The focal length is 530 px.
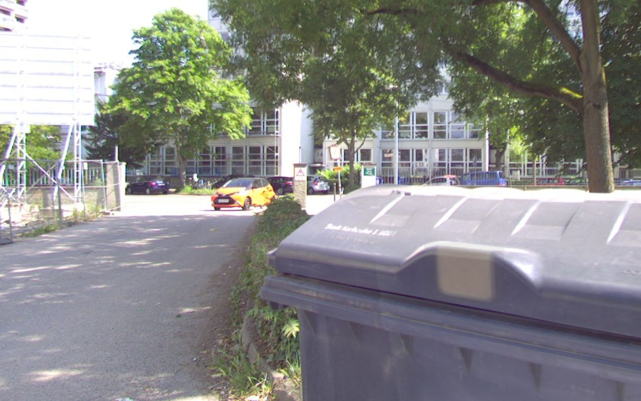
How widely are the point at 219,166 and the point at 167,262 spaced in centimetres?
4212

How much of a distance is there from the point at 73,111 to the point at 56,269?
14.0 m

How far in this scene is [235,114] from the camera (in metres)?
41.2

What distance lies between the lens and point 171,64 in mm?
39216

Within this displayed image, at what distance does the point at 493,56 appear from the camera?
1220cm

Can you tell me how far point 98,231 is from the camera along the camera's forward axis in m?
16.0

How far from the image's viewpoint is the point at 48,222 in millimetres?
16172

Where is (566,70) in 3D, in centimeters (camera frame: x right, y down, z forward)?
(783, -403, 1620)

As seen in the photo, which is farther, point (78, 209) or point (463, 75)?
point (78, 209)

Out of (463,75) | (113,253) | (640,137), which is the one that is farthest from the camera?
(463,75)

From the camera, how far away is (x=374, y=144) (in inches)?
2119

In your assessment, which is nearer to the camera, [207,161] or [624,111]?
[624,111]

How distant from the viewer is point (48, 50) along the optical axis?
21.5 metres

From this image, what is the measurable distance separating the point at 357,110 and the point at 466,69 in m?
4.79

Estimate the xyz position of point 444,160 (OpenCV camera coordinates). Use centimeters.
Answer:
(1360, -425, 5738)

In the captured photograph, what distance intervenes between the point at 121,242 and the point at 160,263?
393 cm

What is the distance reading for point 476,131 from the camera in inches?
2041

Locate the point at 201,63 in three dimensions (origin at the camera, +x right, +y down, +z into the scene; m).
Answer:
(-9.88, -11.13, 44.56)

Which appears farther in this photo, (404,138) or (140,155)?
(404,138)

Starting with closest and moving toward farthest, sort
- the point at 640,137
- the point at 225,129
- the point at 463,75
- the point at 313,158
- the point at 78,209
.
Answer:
1. the point at 640,137
2. the point at 463,75
3. the point at 78,209
4. the point at 225,129
5. the point at 313,158

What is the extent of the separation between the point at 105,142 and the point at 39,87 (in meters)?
24.4

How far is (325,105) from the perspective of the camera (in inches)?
618

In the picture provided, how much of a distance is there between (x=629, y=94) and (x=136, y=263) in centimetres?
1217
